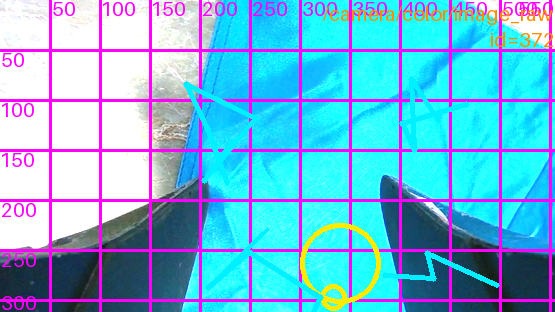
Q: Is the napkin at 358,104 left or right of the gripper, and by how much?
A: 1.4in right or so.
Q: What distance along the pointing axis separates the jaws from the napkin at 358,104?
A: Approximately 1.6in.
